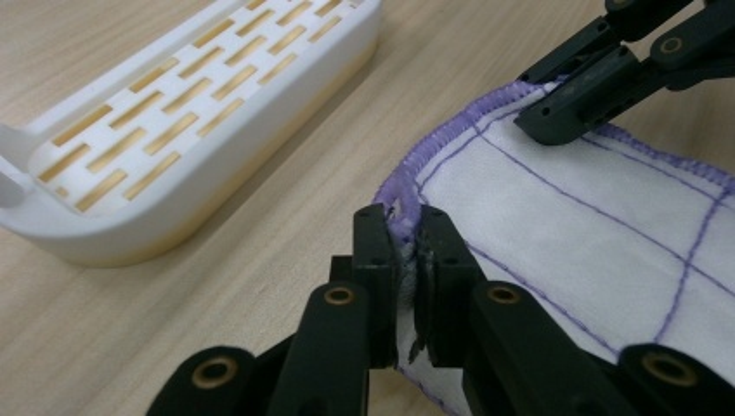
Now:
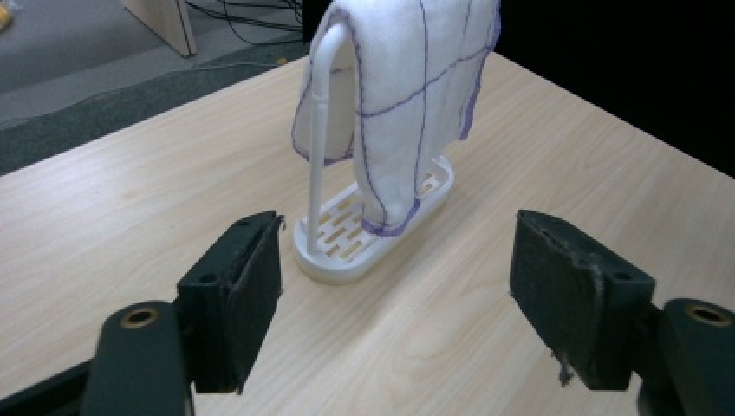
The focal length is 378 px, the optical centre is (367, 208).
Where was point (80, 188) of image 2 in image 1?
out of view
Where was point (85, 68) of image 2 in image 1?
out of view
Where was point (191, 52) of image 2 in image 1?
out of view
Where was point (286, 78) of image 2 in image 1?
out of view
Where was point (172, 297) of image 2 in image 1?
out of view
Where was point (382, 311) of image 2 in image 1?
[240, 307]
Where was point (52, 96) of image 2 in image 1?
out of view
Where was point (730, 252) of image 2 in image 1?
out of view
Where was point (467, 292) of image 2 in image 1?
hidden
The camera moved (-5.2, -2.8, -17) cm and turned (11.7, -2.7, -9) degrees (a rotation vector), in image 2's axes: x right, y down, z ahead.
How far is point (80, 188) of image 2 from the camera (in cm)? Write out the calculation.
Same point in image 1: out of view, so can't triangulate
Depth by eye ≈ 31.9 cm
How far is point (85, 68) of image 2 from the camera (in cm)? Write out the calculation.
Same point in image 1: out of view, so can't triangulate
Depth by eye ≈ 143.5 cm
